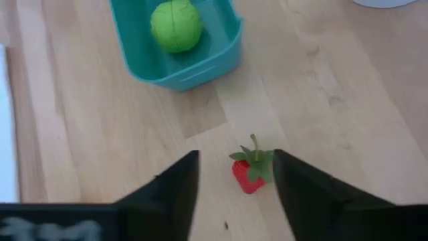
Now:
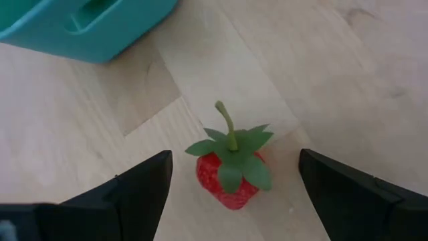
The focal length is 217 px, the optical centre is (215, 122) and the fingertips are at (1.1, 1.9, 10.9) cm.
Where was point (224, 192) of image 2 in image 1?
[247, 182]
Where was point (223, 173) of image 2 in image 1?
[249, 172]
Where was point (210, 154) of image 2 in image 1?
[244, 161]
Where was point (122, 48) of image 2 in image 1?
[195, 87]
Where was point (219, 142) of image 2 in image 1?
[249, 155]
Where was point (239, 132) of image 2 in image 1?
[259, 151]
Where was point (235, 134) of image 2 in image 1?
[257, 152]
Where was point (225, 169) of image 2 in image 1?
[250, 170]
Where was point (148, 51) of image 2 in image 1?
[208, 91]
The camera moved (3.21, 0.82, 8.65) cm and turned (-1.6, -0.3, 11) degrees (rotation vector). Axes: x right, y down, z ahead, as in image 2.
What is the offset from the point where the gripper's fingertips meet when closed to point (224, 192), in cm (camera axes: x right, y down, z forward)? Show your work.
In image 1: (247, 182)
Lens distortion: small
Without the rotation = (247, 182) rotated by (1.6, 0.3, -11) degrees = (258, 168)
Parallax in x = 258 - 224 = 34 px
Pixels from centre = 258 - 215 = 43 px
Depth = (focal length * move right - pixels from centre * move ahead) / parallax = (217 * 3.21 - 43 * 8.65) / 34 = (696.57 - 371.95) / 34 = 324.62 / 34 = 9.5 cm
Right of the camera = (x - centre x) * depth / focal length = (224 - 215) * 9.5 / 217 = 0.4 cm
Down from the camera = (y - centre y) * depth / focal length = (192 - 122) * 9.5 / 217 = 3.1 cm
Offset = (right, down, depth) - fingertips = (0.4, 3.1, 9.5) - (1.1, 1.9, 10.9) = (-0.7, 1.2, -1.4) cm
Between the fingers? yes
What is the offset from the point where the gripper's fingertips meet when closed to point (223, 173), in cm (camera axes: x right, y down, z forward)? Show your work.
In image 1: (249, 172)
Lens distortion: small
Without the rotation = (249, 172) rotated by (1.6, 0.3, -11) degrees = (258, 158)
Parallax in x = 258 - 223 = 35 px
Pixels from centre = 258 - 215 = 43 px
Depth = (focal length * move right - pixels from centre * move ahead) / parallax = (217 * 3.21 - 43 * 8.65) / 35 = (696.57 - 371.95) / 35 = 324.62 / 35 = 9.3 cm
Right of the camera = (x - centre x) * depth / focal length = (223 - 215) * 9.3 / 217 = 0.3 cm
Down from the camera = (y - centre y) * depth / focal length = (173 - 122) * 9.3 / 217 = 2.2 cm
Offset = (right, down, depth) - fingertips = (0.3, 2.2, 9.3) - (1.1, 1.9, 10.9) = (-0.8, 0.3, -1.6) cm
Between the fingers? yes
